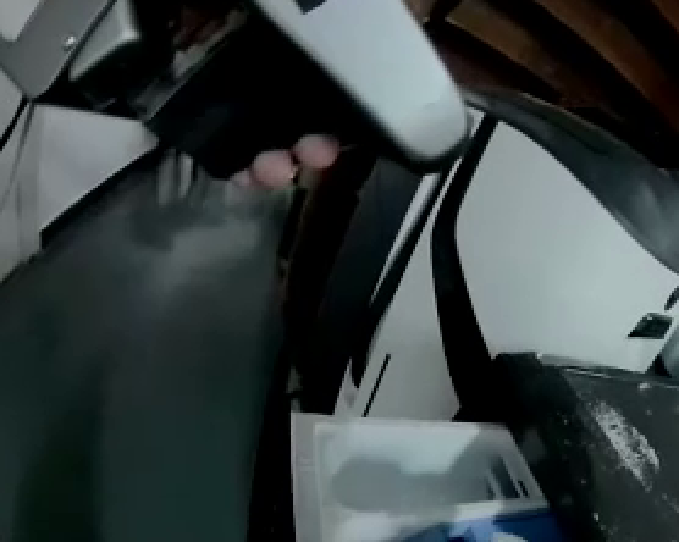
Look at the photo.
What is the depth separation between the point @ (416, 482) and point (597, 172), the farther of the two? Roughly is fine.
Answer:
0.16 meters
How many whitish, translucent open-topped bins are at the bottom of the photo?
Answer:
One
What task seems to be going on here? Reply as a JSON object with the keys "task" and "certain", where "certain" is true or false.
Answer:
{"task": "handling something by hand in a cluttered space", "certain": false}
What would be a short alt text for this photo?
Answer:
Dim, tilted close-up of a cluttered workspace
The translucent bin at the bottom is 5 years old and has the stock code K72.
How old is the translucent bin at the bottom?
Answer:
5 years
